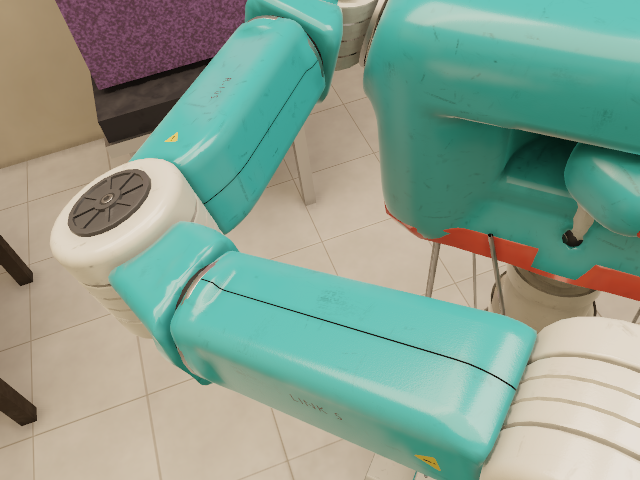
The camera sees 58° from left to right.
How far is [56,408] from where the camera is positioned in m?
1.524

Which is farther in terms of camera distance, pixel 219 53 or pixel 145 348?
pixel 145 348

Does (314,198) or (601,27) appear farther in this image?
(314,198)

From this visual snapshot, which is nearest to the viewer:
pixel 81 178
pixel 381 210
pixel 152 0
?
pixel 152 0

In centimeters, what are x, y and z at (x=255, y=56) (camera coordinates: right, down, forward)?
(-5.0, -14.3, 44.6)

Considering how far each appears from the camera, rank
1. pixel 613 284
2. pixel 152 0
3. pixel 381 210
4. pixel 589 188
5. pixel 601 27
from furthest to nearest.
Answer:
pixel 381 210, pixel 152 0, pixel 613 284, pixel 589 188, pixel 601 27

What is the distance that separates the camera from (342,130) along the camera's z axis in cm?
210.0

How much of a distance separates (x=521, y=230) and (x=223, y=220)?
1.107 feet

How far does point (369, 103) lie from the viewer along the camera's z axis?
218.0cm

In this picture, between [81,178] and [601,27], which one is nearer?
[601,27]

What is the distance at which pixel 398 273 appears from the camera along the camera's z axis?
1680 millimetres

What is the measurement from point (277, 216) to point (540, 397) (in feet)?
5.556

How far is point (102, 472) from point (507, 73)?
1373 millimetres

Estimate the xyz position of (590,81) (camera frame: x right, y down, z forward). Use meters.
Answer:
(0.191, -0.112, 0.406)

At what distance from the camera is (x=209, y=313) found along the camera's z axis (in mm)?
278

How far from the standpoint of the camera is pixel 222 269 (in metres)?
0.294

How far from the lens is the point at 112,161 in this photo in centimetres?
212.6

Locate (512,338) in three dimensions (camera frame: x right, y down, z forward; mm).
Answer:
(73, 37, 217)

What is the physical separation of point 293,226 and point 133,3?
797 millimetres

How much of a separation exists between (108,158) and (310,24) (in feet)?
6.040

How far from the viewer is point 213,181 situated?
396 mm

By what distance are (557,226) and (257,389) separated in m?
0.418

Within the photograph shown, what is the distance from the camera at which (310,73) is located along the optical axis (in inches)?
19.01
